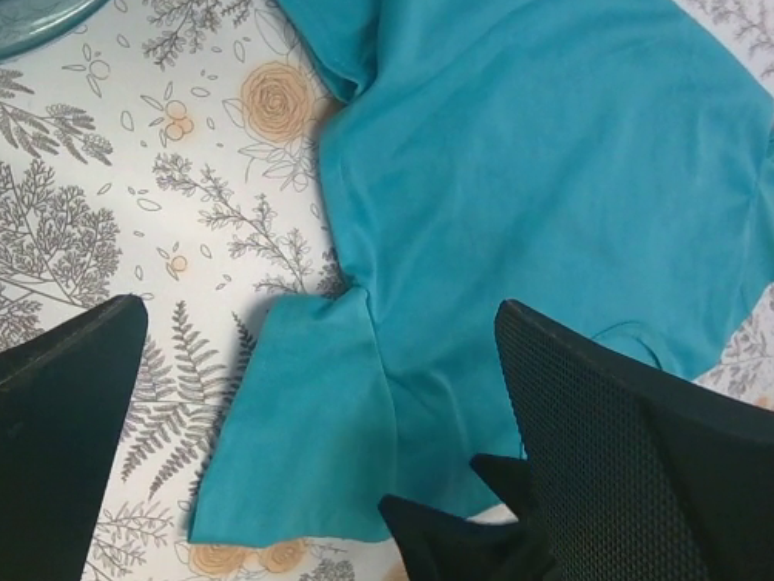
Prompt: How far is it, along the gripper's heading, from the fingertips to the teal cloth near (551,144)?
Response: around 0.205 m

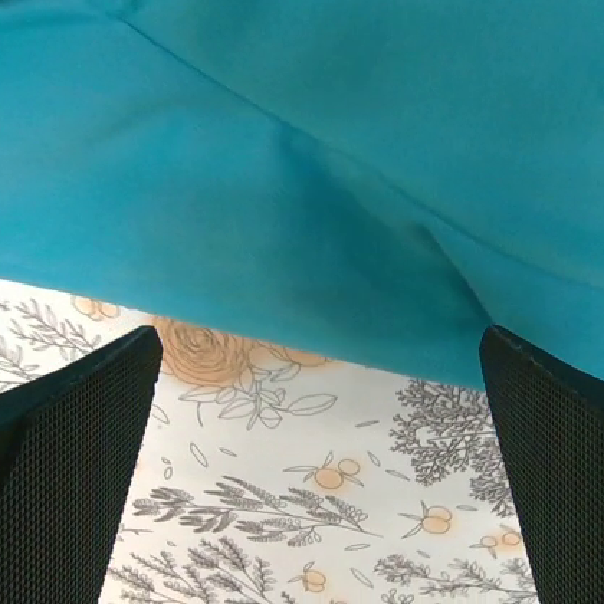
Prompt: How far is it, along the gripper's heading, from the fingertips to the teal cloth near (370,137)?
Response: around 0.060 m

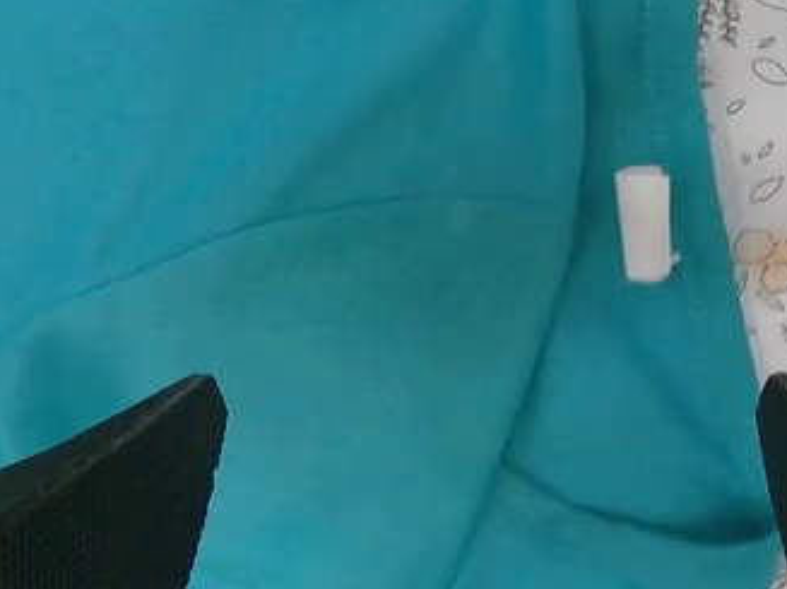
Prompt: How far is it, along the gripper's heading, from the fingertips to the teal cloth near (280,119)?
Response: around 0.093 m

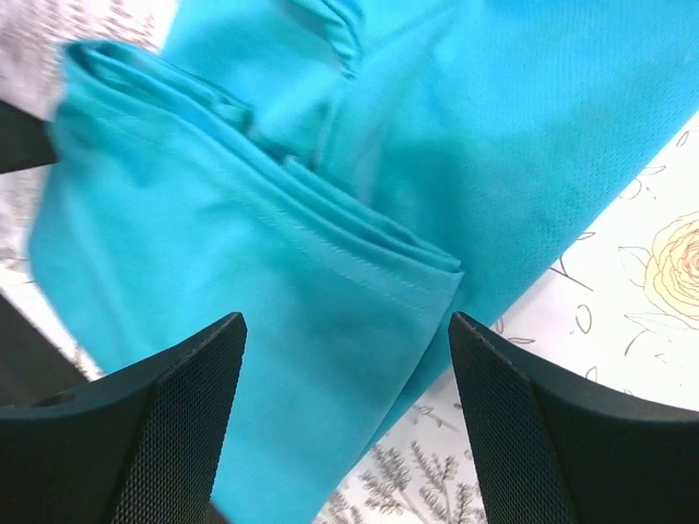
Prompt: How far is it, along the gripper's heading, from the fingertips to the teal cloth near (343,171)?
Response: around 0.055 m

